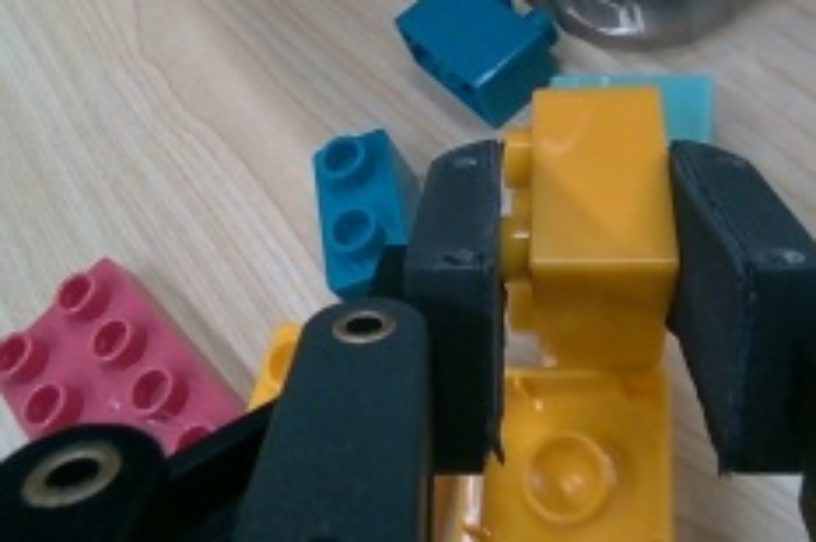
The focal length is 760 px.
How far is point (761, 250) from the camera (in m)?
0.072
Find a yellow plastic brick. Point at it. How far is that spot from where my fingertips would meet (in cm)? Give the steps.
Where the fingertips would meet: pixel (583, 204), depth ≈ 11.2 cm
Yellow plastic brick: pixel (590, 257), depth ≈ 8.5 cm
Forward = object depth − fingertip depth = 8.5 − 11.2 = -2.7 cm
Right of the fingertips ≈ -0.1 cm
Down from the fingertips ≈ 0.4 cm
Distance = √(forward² + right² + down²) = √((-2.7)² + (-0.1)² + 0.4²) = 2.7 cm
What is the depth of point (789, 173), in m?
0.145
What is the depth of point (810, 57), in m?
0.158
